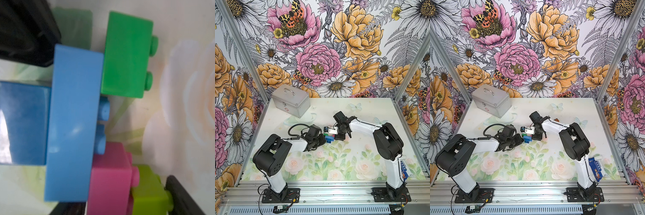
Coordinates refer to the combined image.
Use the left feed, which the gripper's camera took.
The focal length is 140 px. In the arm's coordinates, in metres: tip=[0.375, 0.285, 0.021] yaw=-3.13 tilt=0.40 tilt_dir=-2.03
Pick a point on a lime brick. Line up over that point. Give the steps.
Lime brick: pixel (149, 196)
Going straight down, the gripper lands at: (127, 180)
Error right in the picture ≈ 0.009 m
Error up in the picture ≈ 0.003 m
Picture right, in the arm's axes = (cos(yaw), sin(yaw)) = (cos(-3.13), sin(-3.13)) = (-1.000, -0.012)
Picture up, in the arm's axes = (-sin(yaw), cos(yaw)) = (0.012, -1.000)
Move = error right × picture right + error up × picture up = 0.009 × (-1.000, -0.012) + 0.003 × (0.012, -1.000) = (-0.009, -0.003) m
Goal = tip + move = (0.375, 0.285) + (-0.009, -0.003) = (0.366, 0.282) m
Distance to move = √((-0.009)² + (-0.003)²) = 0.009 m
Lined up before moving (within 0.02 m)? 0.009 < 0.02, so yes
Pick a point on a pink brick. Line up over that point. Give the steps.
Pink brick: pixel (109, 184)
Going straight down, the gripper lands at: (127, 180)
Error right in the picture ≈ -0.013 m
Error up in the picture ≈ 0.012 m (measured parallel to the ground, though from here the point appears below the landing spot)
Picture right, in the arm's axes = (cos(yaw), sin(yaw)) = (cos(-3.13), sin(-3.13)) = (-1.000, -0.012)
Picture up, in the arm's axes = (-sin(yaw), cos(yaw)) = (0.012, -1.000)
Move = error right × picture right + error up × picture up = -0.013 × (-1.000, -0.012) + 0.012 × (0.012, -1.000) = (0.013, -0.012) m
Goal = tip + move = (0.375, 0.285) + (0.013, -0.012) = (0.388, 0.273) m
Distance to move = √(0.013² + (-0.012)²) = 0.018 m
Lined up before moving (within 0.02 m)? 0.018 < 0.02, so yes
